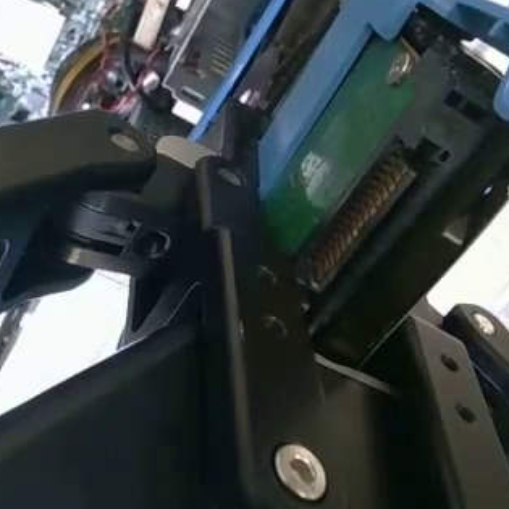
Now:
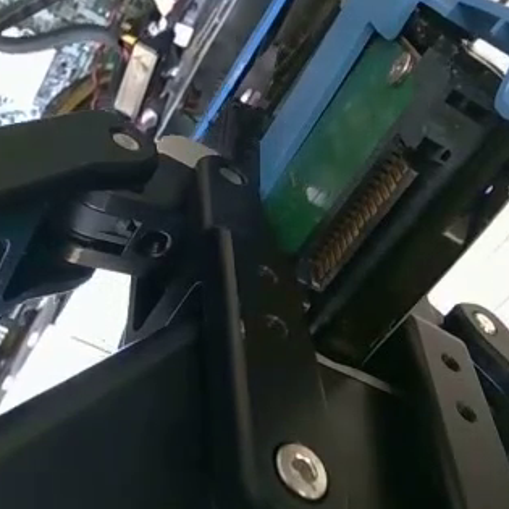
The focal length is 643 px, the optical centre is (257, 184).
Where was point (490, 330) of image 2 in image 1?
on the gripper
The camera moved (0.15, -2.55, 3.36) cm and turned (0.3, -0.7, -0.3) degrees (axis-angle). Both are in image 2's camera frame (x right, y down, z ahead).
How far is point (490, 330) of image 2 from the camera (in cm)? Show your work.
In image 1: it moves with the camera, so can't triangulate
Depth by eye ~ 12.0 cm
